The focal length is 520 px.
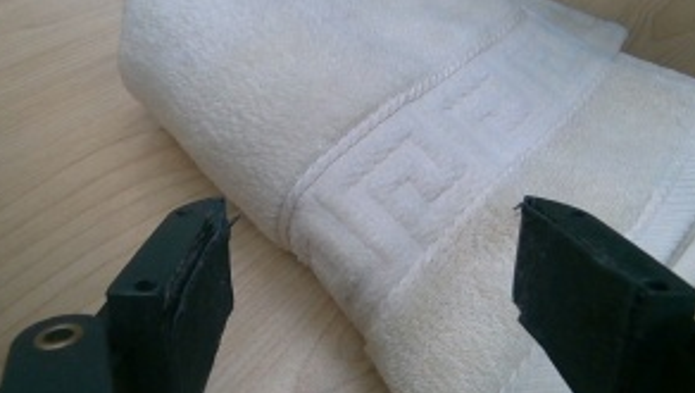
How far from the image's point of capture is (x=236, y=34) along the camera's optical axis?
0.176 meters

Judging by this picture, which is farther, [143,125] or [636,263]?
[143,125]

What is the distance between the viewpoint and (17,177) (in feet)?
0.656

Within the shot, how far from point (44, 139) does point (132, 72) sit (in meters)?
0.057

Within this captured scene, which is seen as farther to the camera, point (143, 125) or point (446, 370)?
point (143, 125)

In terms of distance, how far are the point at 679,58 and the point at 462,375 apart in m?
0.236

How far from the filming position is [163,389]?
0.069m

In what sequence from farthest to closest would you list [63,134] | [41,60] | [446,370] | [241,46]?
[41,60] → [63,134] → [241,46] → [446,370]

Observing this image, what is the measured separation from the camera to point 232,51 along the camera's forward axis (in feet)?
0.566

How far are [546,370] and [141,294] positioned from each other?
0.115 m

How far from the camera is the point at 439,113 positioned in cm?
17.9

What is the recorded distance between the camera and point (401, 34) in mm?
202

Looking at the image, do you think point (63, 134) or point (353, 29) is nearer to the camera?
point (353, 29)

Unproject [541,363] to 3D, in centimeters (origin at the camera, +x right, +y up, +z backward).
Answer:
(5.2, -4.5, -14.2)

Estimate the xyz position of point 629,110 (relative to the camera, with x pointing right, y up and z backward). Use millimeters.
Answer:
(106, 32, -201)

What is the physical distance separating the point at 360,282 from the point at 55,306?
0.348 ft

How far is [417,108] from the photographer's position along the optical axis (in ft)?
0.582

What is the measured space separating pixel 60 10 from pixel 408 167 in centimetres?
21.6

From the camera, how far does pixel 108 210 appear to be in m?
0.194

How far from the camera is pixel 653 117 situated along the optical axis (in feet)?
0.654

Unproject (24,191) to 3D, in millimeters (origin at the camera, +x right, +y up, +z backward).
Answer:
(-127, 2, -196)

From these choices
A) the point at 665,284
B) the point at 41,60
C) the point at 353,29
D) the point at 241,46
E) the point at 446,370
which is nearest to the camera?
the point at 665,284

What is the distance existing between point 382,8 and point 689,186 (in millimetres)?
130
